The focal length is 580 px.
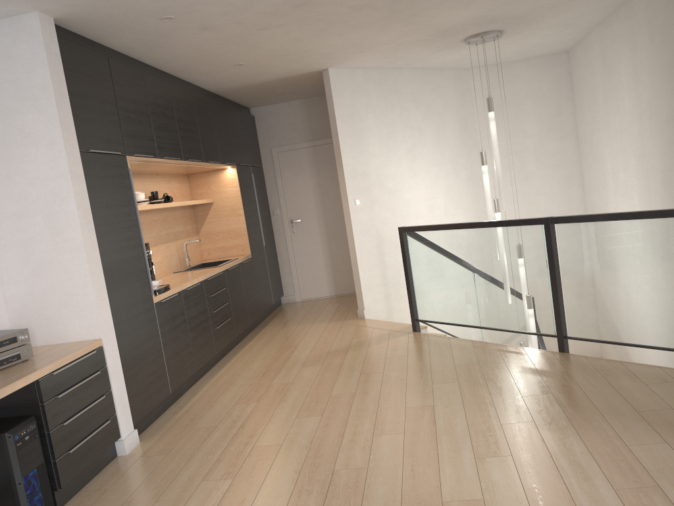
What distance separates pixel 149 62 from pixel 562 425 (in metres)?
4.10

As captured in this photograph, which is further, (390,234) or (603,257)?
(390,234)

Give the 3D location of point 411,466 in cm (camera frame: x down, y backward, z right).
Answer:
(107, -293, 37)

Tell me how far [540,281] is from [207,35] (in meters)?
3.08

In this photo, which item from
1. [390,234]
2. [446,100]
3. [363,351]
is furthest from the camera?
[446,100]

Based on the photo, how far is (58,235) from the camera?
352 cm

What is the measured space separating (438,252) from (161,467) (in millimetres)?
2868

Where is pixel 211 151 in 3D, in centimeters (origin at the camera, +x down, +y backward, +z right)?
(-104, -600, -129)

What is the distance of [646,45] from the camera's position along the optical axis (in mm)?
4975

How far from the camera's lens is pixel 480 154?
5873 millimetres

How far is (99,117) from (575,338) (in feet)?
12.0

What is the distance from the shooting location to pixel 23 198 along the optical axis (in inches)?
139

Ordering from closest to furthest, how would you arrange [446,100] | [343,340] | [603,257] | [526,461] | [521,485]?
[521,485] < [526,461] < [603,257] < [343,340] < [446,100]

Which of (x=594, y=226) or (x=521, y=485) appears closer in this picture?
(x=521, y=485)

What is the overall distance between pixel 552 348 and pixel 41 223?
21.1ft

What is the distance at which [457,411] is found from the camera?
352cm

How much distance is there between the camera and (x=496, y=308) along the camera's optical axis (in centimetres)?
472

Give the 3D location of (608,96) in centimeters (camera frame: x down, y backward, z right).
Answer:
(-163, -607, 282)

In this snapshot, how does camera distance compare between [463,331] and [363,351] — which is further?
[463,331]

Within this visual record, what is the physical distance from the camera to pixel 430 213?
23.0 ft

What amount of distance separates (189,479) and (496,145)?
4143 mm

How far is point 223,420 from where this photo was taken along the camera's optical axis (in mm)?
3984

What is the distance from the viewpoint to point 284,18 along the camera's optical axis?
4.21 meters
